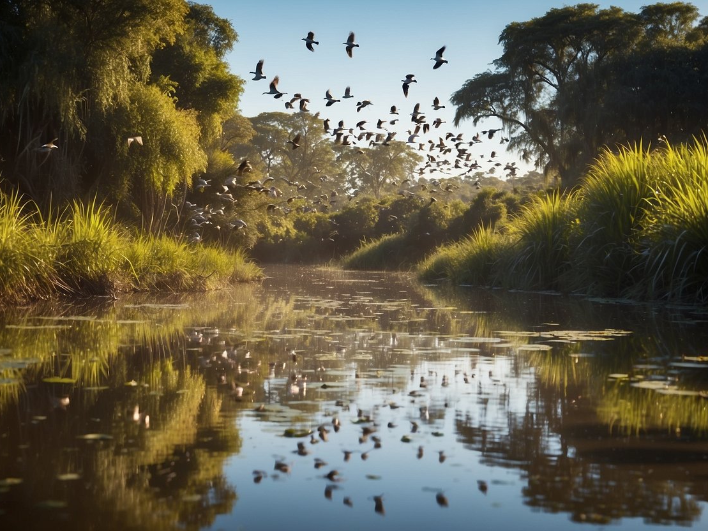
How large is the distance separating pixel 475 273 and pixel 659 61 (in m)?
14.6

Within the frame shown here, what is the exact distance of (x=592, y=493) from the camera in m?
2.39

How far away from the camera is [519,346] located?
19.9 ft

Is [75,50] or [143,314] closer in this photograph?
[143,314]

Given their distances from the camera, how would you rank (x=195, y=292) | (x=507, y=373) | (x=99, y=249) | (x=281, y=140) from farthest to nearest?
(x=281, y=140) → (x=195, y=292) → (x=99, y=249) → (x=507, y=373)

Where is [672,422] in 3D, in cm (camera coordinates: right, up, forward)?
(133, -65, 336)

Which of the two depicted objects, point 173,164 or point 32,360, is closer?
point 32,360

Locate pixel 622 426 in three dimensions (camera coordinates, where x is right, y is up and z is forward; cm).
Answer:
(109, -65, 327)

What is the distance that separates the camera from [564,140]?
32.4 m

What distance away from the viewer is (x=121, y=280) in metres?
11.9

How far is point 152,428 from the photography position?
10.3ft

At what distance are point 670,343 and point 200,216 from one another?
13.2 meters

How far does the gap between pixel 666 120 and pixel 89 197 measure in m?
20.2

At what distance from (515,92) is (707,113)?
866 centimetres

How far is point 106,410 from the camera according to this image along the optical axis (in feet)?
11.4

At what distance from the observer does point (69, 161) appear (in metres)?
15.3

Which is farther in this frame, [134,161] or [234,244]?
[234,244]

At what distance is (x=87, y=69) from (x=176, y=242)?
3.65m

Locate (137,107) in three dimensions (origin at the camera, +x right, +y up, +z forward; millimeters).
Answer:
(-4520, 3300, 16765)

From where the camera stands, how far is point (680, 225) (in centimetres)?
947

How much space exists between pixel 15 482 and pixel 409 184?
242ft

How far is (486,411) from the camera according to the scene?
143 inches

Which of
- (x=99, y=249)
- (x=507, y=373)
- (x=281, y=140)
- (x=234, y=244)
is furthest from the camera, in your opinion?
(x=281, y=140)
